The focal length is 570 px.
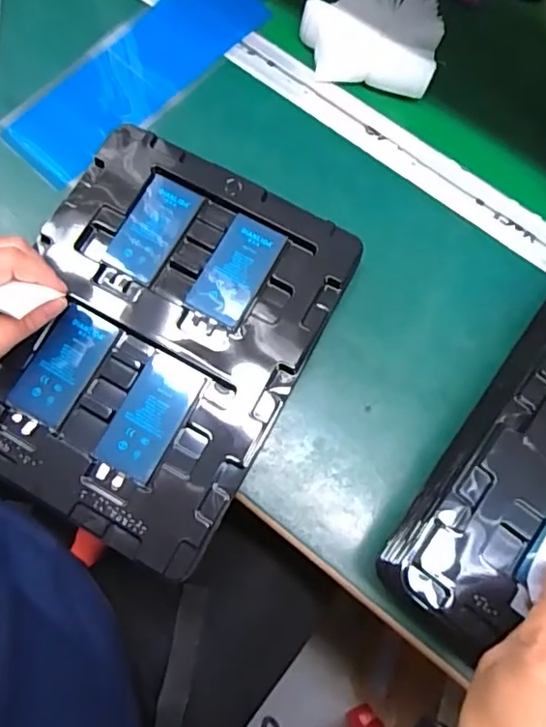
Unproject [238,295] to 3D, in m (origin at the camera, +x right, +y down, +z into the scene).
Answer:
(-0.026, -0.051, 0.417)

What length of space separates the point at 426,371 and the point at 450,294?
2.77 inches

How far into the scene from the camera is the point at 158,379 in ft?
1.323

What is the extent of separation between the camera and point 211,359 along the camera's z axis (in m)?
0.407

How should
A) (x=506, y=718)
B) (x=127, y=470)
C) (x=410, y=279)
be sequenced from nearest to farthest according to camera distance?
(x=506, y=718), (x=127, y=470), (x=410, y=279)

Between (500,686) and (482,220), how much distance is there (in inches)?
14.04

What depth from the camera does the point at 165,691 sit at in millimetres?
479

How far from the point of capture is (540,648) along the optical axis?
27.7 centimetres

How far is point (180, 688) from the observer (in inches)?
19.28

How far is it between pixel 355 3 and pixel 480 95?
321 mm

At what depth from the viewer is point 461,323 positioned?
0.464 meters

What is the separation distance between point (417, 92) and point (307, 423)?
0.308 m

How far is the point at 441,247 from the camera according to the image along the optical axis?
479 mm

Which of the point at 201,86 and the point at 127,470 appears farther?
the point at 201,86

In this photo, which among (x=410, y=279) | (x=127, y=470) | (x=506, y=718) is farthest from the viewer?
(x=410, y=279)

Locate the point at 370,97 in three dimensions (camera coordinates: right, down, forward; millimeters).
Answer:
(88, -241, 508)

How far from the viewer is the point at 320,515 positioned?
1.379 ft

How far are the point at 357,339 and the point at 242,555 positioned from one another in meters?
0.226

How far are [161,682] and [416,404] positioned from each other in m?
0.310

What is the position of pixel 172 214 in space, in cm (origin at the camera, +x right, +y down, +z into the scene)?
(-7.7, -11.5, 42.8)

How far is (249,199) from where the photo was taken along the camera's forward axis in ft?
1.410

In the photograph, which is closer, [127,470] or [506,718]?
[506,718]

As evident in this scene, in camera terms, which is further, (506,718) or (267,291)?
(267,291)
